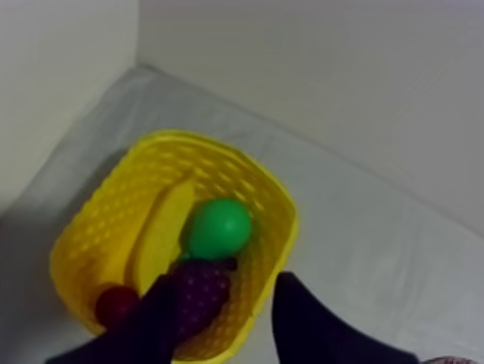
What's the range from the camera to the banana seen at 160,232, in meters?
Roughly 0.418 meters from the viewpoint.
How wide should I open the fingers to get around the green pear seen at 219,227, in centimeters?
About 6.7 centimeters, judging by the image.
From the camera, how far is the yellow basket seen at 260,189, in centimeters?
Its depth is about 41.1 centimeters.
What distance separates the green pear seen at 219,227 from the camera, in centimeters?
40.1 centimeters or so.
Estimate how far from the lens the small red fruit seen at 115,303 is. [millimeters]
About 330 millimeters from the camera.
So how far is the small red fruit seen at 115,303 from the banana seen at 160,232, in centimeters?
Just about 10.9 centimeters.
